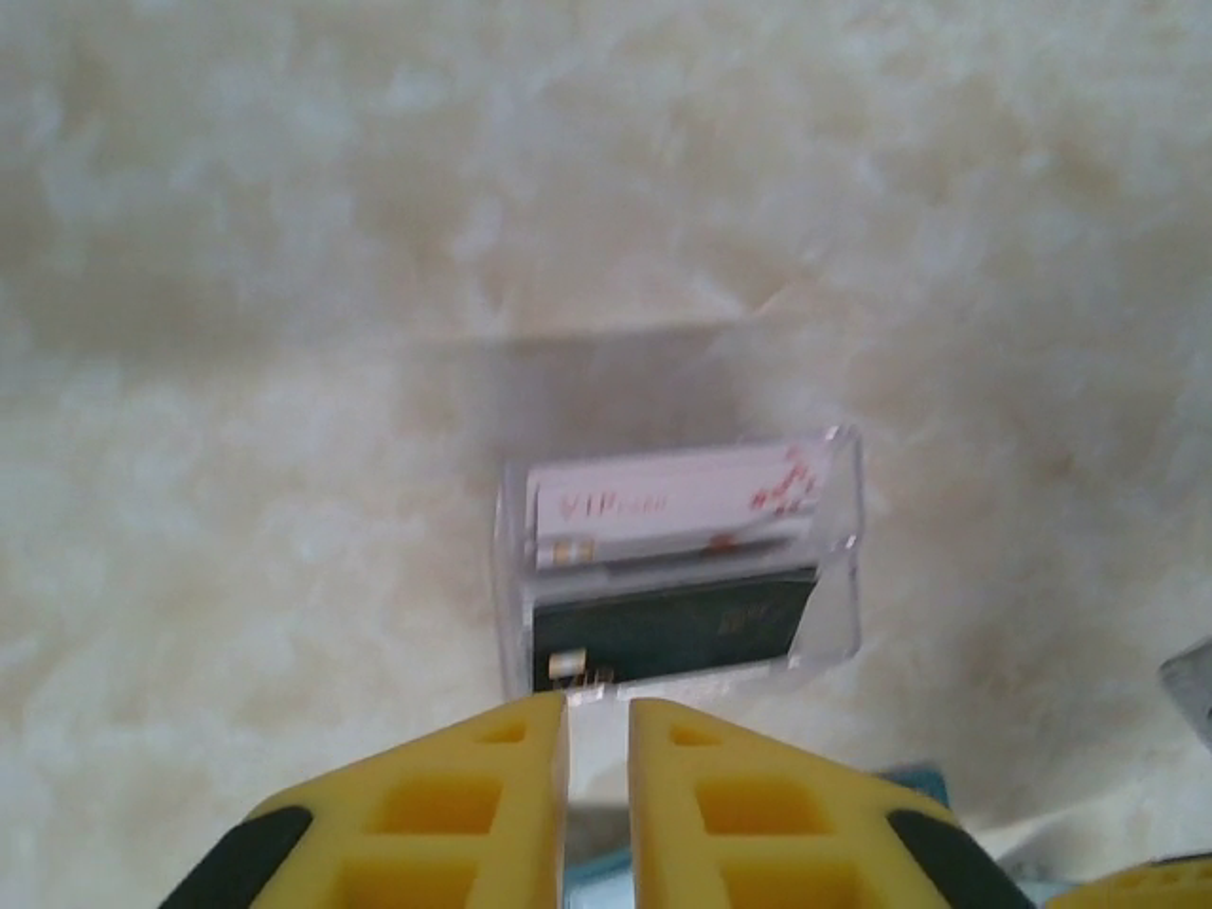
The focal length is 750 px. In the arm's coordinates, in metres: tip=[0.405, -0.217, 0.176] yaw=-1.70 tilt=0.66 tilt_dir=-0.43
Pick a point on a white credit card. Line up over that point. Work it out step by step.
White credit card: pixel (705, 500)
Where the gripper would land: (491, 642)
Error right in the image ≈ 0.054 m
Error up in the image ≈ 0.042 m
Image right, in the arm's axes = (cos(yaw), sin(yaw)) = (cos(-1.70), sin(-1.70)) = (-0.129, -0.992)
Image up, in the arm's axes = (-sin(yaw), cos(yaw)) = (0.992, -0.129)
Move = error right × image right + error up × image up = 0.054 × (-0.129, -0.992) + 0.042 × (0.992, -0.129) = (0.035, -0.059) m
Goal = tip + move = (0.405, -0.217) + (0.035, -0.059) = (0.440, -0.276) m
Distance to move = √(0.035² + (-0.059)²) = 0.069 m
Already lined up (within 0.02 m)? 0.069 ≥ 0.02, so no
